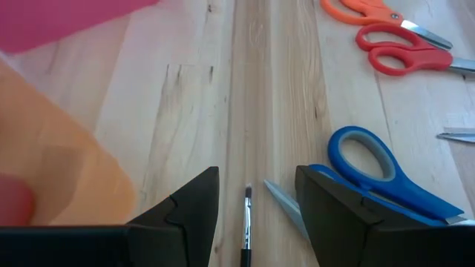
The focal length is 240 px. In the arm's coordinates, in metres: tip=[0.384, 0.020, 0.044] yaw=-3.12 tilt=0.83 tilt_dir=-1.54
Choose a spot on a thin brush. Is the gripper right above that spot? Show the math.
Thin brush: pixel (246, 230)
Where the gripper would land: (255, 202)
Offset right in the picture ~ -0.006 m
Offset up in the picture ~ -0.017 m
Picture right, in the arm's axes = (cos(yaw), sin(yaw)) = (cos(-3.12), sin(-3.12)) = (-1.000, -0.022)
Picture up, in the arm's axes = (-sin(yaw), cos(yaw)) = (0.022, -1.000)
Move = offset right * picture right + offset up * picture up = -0.006 * (-1.000, -0.022) + (-0.017) * (0.022, -1.000) = (0.006, 0.017) m
Goal = tip + move = (0.384, 0.020) + (0.006, 0.017) = (0.390, 0.037) m
Length of the move = sqrt(0.006**2 + 0.017**2) = 0.018 m
Lined up (within 0.02 m)? 0.018 < 0.02, so yes
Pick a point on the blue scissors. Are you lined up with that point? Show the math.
Blue scissors: pixel (371, 174)
Where the gripper would land: (255, 202)
Offset right in the picture ~ 0.080 m
Offset up in the picture ~ 0.018 m
Picture right, in the arm's axes = (cos(yaw), sin(yaw)) = (cos(-3.12), sin(-3.12)) = (-1.000, -0.022)
Picture up, in the arm's axes = (-sin(yaw), cos(yaw)) = (0.022, -1.000)
Move = offset right * picture right + offset up * picture up = 0.080 * (-1.000, -0.022) + 0.018 * (0.022, -1.000) = (-0.080, -0.020) m
Goal = tip + move = (0.384, 0.020) + (-0.080, -0.020) = (0.304, 0.000) m
Length of the move = sqrt((-0.080)**2 + (-0.020)**2) = 0.082 m
Lined up (within 0.02 m)? 0.082 >= 0.02, so no
